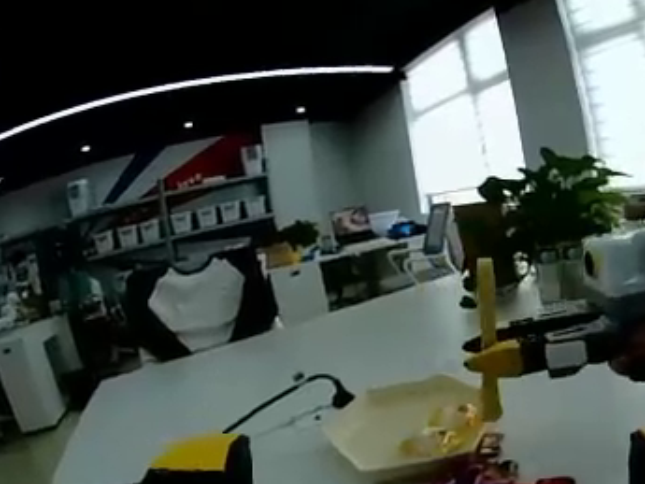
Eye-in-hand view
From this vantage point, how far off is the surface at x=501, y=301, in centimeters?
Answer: 87.6 centimeters
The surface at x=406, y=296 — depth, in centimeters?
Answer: 117.7 centimeters
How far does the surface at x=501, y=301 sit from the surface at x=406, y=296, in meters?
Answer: 0.350 meters
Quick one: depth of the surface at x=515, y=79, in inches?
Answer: 101.7 inches
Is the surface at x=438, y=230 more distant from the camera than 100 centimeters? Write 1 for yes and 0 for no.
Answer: 1
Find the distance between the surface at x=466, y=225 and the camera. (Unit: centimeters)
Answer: 109.6 centimeters
